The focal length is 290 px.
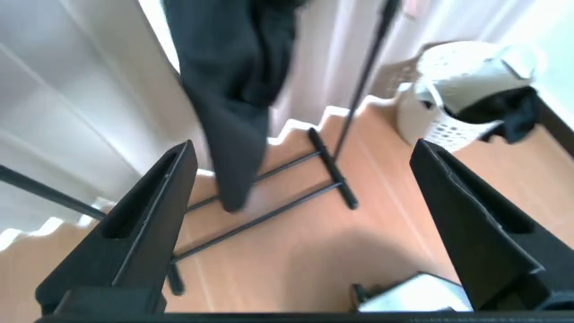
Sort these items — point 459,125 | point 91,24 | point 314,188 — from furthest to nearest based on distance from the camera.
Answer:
1. point 314,188
2. point 459,125
3. point 91,24

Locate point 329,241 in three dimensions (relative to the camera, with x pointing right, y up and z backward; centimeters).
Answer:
(17.9, -31.2, -116.4)

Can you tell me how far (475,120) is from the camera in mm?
1134

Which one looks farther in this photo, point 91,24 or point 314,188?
point 314,188

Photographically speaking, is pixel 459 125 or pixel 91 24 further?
pixel 459 125

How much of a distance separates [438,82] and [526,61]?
33.0cm

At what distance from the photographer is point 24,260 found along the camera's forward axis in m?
1.163

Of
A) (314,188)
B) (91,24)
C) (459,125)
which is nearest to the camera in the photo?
(91,24)

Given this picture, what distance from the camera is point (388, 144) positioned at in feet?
4.405

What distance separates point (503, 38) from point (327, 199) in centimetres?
116.6

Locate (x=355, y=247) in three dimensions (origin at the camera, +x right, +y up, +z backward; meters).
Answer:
(0.281, -0.331, -1.154)

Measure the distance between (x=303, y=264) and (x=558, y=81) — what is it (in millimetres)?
1367

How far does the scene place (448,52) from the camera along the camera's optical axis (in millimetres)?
1207

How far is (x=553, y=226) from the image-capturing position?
1191mm

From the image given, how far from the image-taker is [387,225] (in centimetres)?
118.7

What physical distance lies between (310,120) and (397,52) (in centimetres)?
44.6

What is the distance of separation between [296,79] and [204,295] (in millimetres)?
875

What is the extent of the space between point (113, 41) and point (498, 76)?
1370mm

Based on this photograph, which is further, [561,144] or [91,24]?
[561,144]

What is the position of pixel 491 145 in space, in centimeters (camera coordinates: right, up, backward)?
(96.8, 8.3, -135.0)

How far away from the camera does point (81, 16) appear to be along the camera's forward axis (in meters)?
0.564

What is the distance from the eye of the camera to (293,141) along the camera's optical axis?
53.47 inches

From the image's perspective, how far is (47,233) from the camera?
120.7 centimetres
